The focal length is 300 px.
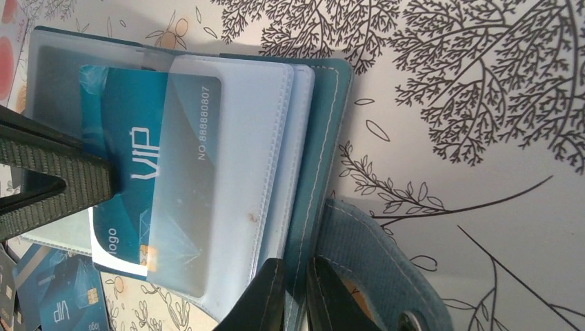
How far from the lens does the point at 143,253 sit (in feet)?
0.402

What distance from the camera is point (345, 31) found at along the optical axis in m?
0.092

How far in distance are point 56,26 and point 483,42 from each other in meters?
0.253

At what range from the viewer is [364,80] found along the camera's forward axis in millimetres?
89

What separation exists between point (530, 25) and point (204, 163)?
0.098 metres

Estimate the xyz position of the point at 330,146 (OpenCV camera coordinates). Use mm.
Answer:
(11, -7, 90)

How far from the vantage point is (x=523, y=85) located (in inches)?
2.71

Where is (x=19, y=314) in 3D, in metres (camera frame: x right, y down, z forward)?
(-0.217, 0.115, 0.233)

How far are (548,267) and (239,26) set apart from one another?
12.0 cm

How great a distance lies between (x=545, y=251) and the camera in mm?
67

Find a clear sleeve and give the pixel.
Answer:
[228,158]

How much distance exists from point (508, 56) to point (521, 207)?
36 mm

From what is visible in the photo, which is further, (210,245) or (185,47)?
(185,47)

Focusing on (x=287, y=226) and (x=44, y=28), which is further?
(x=44, y=28)

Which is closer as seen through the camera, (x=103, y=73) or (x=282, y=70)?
(x=282, y=70)

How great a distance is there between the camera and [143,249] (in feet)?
0.400

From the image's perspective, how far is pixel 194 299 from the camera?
11.2 centimetres

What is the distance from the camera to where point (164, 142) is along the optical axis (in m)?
0.110
